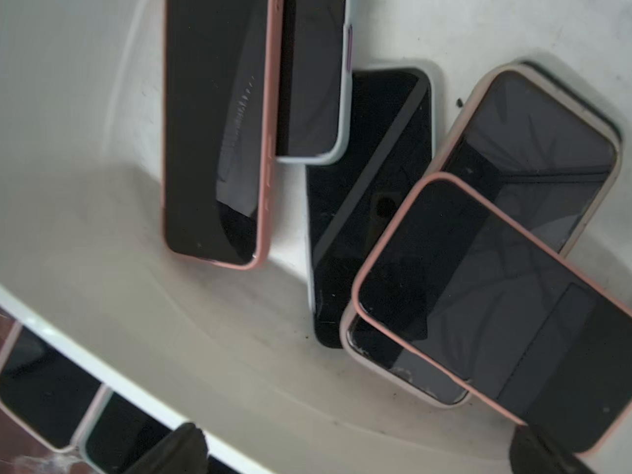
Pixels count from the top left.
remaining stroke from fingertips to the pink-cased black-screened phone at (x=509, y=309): 6.6 cm.
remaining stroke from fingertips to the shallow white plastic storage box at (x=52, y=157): 11.2 cm.
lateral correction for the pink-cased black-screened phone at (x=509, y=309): Right.
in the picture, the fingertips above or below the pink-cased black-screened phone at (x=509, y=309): Below.
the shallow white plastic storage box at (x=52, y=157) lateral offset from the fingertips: Left 16.3 cm.
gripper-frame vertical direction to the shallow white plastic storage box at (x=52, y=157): Up.
